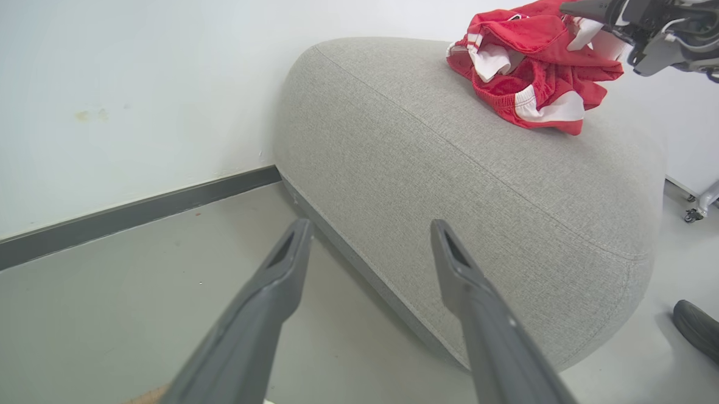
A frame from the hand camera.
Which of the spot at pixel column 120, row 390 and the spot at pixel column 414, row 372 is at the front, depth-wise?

The spot at pixel column 120, row 390.

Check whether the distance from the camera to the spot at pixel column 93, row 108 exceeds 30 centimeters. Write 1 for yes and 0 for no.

1

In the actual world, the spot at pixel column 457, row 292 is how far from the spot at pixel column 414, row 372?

44.9 centimeters.

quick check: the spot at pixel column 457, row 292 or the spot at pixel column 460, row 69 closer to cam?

The spot at pixel column 457, row 292.

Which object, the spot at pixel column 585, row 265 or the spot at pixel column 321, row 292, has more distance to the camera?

The spot at pixel column 321, row 292.

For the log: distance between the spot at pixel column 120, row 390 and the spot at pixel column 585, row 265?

55.3 centimeters.

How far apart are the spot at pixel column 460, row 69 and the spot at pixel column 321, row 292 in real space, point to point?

42.5 centimeters.

